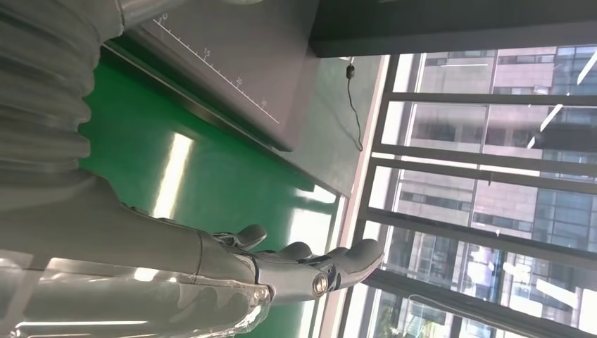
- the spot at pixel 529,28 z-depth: 29.7 centimetres
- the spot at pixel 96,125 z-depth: 26.9 centimetres
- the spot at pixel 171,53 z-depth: 24.9 centimetres
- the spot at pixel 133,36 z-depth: 22.6 centimetres
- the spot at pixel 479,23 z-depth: 31.7 centimetres
